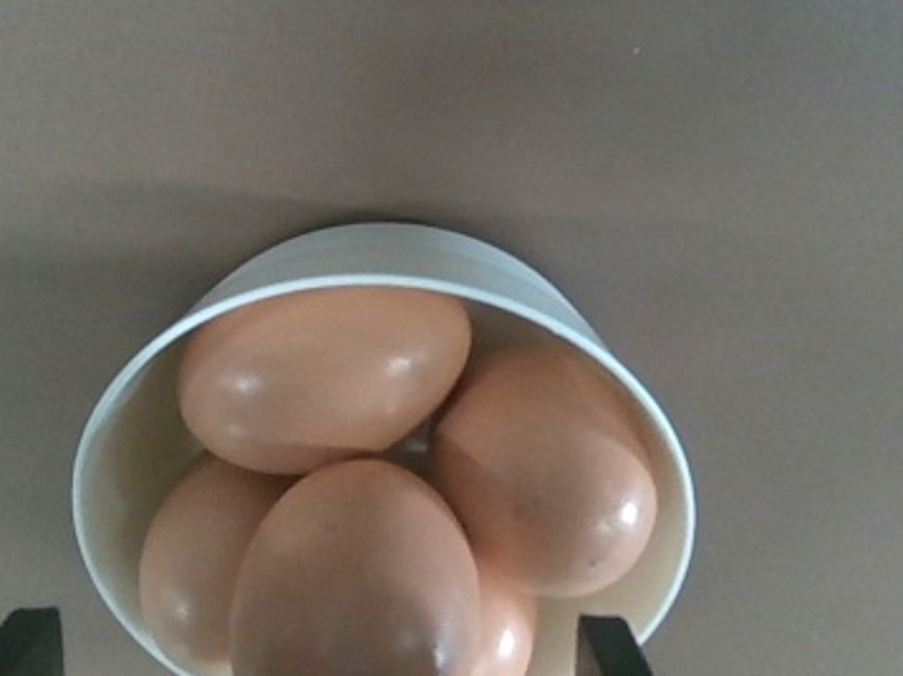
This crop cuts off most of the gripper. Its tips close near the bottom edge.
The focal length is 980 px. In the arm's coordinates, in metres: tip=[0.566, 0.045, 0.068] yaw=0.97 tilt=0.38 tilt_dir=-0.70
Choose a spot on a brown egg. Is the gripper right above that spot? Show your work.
Brown egg: pixel (298, 382)
Going straight down, the gripper lands at: (327, 646)
Error right in the image ~ -0.007 m
Error up in the image ~ 0.032 m
Image right, in the arm's axes = (cos(yaw), sin(yaw)) = (cos(0.97), sin(0.97)) = (0.565, 0.825)
Image up, in the arm's axes = (-sin(yaw), cos(yaw)) = (-0.825, 0.565)
Move = error right * image right + error up * image up = -0.007 * (0.565, 0.825) + 0.032 * (-0.825, 0.565) = (-0.030, 0.012) m
Goal = tip + move = (0.566, 0.045) + (-0.030, 0.012) = (0.536, 0.057) m
Distance to move = sqrt((-0.030)**2 + 0.012**2) = 0.032 m
Lined up (within 0.02 m)? 0.032 >= 0.02, so no
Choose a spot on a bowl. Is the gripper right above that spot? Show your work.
Bowl: pixel (137, 445)
Going straight down, the gripper lands at: (327, 646)
Error right in the image ~ -0.042 m
Error up in the image ~ 0.009 m
Image right, in the arm's axes = (cos(yaw), sin(yaw)) = (cos(0.97), sin(0.97)) = (0.565, 0.825)
Image up, in the arm's axes = (-sin(yaw), cos(yaw)) = (-0.825, 0.565)
Move = error right * image right + error up * image up = -0.042 * (0.565, 0.825) + 0.009 * (-0.825, 0.565) = (-0.031, -0.030) m
Goal = tip + move = (0.566, 0.045) + (-0.031, -0.030) = (0.535, 0.015) m
Distance to move = sqrt((-0.031)**2 + (-0.030)**2) = 0.043 m
Lined up (within 0.02 m)? 0.043 >= 0.02, so no
